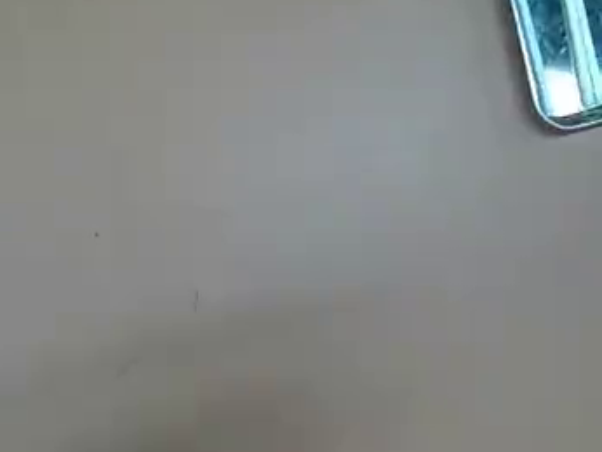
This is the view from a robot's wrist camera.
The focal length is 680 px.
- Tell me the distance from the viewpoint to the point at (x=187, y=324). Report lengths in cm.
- About 54.8 centimeters.
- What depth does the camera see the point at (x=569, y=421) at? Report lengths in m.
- About 0.550 meters.
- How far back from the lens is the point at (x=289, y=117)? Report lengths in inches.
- About 21.6 inches.
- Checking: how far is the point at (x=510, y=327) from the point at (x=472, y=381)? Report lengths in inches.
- About 2.1 inches.
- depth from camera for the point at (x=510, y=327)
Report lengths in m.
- About 0.550 meters.
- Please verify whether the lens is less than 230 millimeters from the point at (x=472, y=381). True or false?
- False.
